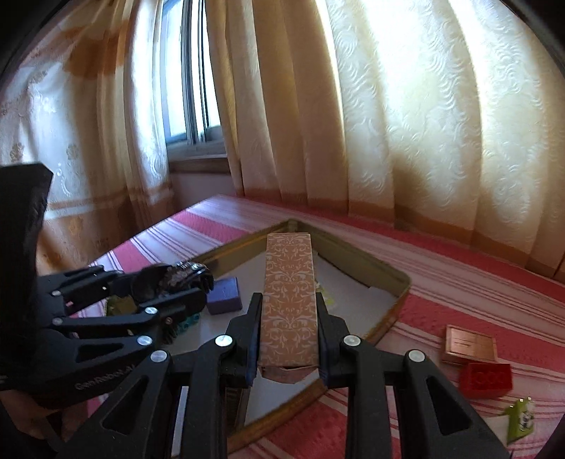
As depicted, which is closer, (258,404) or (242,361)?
(242,361)

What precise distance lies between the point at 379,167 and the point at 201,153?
655mm

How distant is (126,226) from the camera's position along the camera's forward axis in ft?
3.039

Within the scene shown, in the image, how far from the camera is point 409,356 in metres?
0.063

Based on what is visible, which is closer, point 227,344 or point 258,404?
point 227,344

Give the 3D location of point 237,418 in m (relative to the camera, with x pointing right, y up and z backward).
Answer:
(-0.035, -0.129, -0.119)

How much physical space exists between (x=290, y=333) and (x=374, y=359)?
37mm

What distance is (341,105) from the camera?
31.0cm

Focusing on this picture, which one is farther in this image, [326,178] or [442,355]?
[326,178]

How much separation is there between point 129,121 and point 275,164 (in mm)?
680

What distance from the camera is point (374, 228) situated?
38.0cm

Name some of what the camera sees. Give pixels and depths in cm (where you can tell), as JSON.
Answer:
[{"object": "tray", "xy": [392, 293], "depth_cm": 21.6}, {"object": "green packet", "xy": [519, 420]}, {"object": "purple block", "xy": [224, 295], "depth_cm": 22.6}, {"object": "red block", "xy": [486, 380]}, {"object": "copper-coloured box", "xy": [468, 348]}]

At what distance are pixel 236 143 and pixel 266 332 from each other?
1.716 ft

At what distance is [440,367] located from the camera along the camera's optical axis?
144mm

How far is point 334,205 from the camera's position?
1.414 feet

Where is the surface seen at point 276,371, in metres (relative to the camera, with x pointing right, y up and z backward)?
(-0.004, -0.055, -0.082)

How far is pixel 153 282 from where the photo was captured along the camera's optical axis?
14.8 cm

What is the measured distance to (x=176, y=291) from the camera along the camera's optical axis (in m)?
0.151
